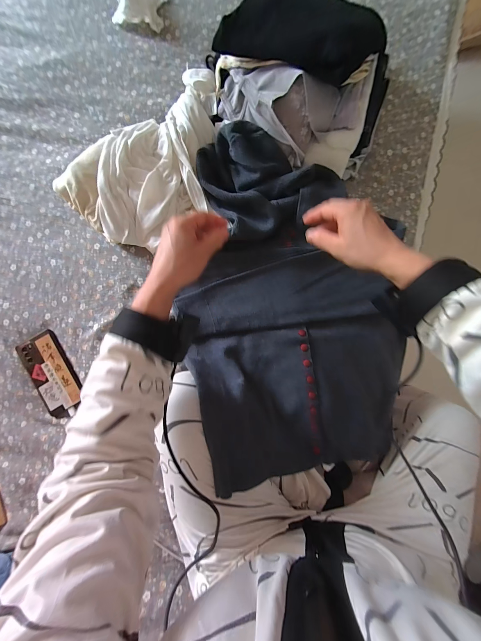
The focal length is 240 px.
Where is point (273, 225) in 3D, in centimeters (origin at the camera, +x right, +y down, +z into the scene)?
(6.5, -18.9, 47.4)

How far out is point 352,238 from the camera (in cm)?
29.8

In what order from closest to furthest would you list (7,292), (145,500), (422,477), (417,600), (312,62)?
(417,600), (145,500), (312,62), (422,477), (7,292)

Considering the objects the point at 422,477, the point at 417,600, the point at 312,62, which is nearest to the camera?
the point at 417,600

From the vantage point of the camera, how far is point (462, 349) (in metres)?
0.24

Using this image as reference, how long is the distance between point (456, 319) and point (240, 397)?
30.8 centimetres

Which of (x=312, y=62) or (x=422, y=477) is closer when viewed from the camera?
(x=312, y=62)

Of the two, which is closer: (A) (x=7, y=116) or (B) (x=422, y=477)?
(B) (x=422, y=477)

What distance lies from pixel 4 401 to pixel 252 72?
0.79m

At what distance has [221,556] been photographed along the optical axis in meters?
0.36

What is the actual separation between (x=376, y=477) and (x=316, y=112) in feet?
2.30

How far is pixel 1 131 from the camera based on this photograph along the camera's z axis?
539 millimetres

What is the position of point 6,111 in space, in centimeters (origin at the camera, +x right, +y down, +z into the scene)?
(-53.3, -47.7, 54.5)

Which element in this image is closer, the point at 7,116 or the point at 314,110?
the point at 314,110

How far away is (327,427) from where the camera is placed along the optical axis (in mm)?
470

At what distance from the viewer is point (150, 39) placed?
55.3cm

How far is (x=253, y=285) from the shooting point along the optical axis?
0.49 metres

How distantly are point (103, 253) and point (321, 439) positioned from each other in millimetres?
586

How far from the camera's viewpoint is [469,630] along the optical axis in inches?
6.79

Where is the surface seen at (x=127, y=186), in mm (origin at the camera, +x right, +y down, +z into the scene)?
(-223, -266, 473)

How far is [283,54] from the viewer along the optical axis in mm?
384

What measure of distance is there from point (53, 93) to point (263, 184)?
0.54 metres

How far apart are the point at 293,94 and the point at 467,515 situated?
0.77 meters
